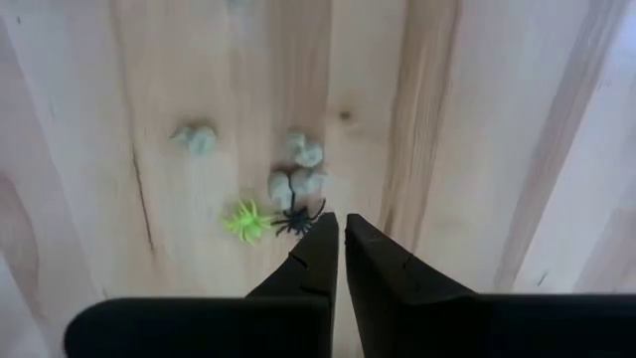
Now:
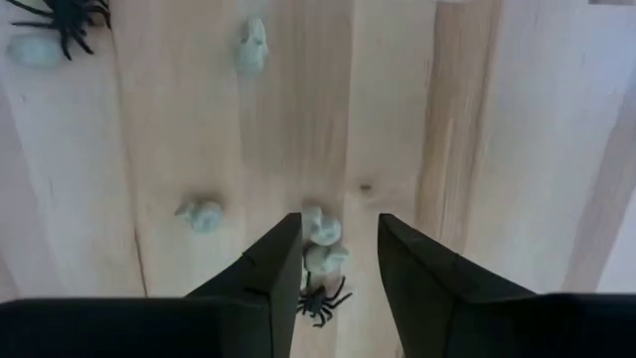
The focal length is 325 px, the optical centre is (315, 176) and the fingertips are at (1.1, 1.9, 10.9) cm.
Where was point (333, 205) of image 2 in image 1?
[315, 131]
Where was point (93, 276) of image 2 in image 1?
[97, 200]
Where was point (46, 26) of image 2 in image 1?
out of view
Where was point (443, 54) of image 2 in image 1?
out of view
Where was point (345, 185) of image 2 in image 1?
[326, 113]
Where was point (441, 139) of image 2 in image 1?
[414, 74]
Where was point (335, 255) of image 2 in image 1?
[317, 175]
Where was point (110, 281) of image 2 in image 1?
[112, 205]
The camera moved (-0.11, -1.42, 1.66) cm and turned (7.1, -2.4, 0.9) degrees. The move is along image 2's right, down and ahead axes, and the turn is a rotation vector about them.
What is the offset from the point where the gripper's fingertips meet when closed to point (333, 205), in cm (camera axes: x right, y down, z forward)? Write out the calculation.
Match in image 1: (315, 131)
Lens distortion: small
Corrected for the turn = (315, 131) rotated by (-7.1, 2.4, -0.9) degrees = (328, 171)
Disparity in y = 171 - 205 = -34 px
Pixels from centre = 171 - 176 = -5 px
Depth = (focal length · move down - pixels from centre · move ahead) / disparity = (325 · (-1.42) - (-5) · 1.66) / (-34) = (-461.5 - (-8.3)) / (-34) = -453.2 / (-34) = 13.3 cm
Right of the camera = (x - centre x) · depth / focal length = (333 - 315) · 13.3 / 325 = 0.7 cm
Down from the camera = (y - centre y) · depth / focal length = (205 - 176) · 13.3 / 325 = 1.2 cm
Offset = (right, down, depth) - fingertips = (0.7, 1.2, 13.3) - (1.1, 1.9, 10.9) = (-0.4, -0.7, 2.4) cm
Between the fingers? no
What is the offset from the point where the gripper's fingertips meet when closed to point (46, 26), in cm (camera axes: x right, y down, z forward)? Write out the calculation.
Match in image 1: out of view, so can't triangulate
Depth by eye ≈ 11.3 cm
Right of the camera ≈ -9.5 cm
Down from the camera ≈ -5.3 cm
Offset = (right, down, depth) - fingertips = (-9.5, -5.3, 11.3) - (1.1, 1.9, 10.9) = (-10.6, -7.2, 0.4) cm
Between the fingers? no
